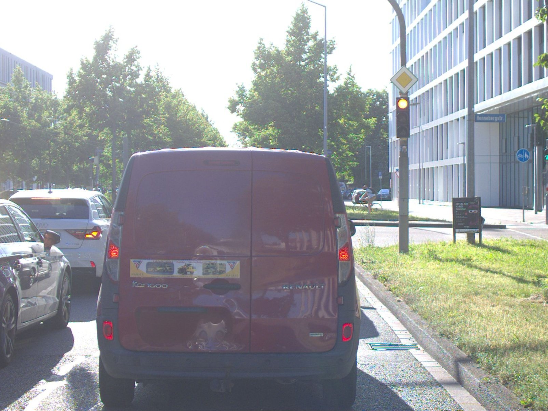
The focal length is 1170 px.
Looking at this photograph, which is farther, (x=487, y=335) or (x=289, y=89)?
(x=289, y=89)

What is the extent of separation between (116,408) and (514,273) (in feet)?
39.1

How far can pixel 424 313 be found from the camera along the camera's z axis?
13.3m

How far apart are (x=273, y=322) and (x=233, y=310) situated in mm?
270

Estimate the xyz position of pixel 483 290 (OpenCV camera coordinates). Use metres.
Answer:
(2.70, 1.09, 15.11)

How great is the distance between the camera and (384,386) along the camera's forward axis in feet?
30.4

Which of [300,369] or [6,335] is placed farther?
[6,335]

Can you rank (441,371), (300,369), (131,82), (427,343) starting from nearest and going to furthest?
(300,369) → (441,371) → (427,343) → (131,82)

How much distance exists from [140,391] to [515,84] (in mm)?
64550

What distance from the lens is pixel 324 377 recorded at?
7454 millimetres

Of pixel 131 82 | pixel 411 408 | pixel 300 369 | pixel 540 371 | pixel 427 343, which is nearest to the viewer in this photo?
pixel 300 369

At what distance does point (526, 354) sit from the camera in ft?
31.8

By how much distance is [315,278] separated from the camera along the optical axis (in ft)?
24.6

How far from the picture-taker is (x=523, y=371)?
349 inches

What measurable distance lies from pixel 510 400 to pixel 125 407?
2.61m

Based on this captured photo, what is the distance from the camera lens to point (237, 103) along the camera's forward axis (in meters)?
70.0

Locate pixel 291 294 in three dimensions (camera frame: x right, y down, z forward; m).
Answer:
(0.11, 0.56, 7.51)

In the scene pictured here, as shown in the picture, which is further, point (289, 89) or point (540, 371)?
point (289, 89)

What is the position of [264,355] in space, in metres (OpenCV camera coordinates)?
(-0.06, 0.94, 7.44)

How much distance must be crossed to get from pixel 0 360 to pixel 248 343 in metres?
2.94

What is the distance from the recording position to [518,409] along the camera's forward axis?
7.72 meters

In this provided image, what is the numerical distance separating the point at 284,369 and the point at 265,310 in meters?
0.39

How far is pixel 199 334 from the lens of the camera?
7.59 m
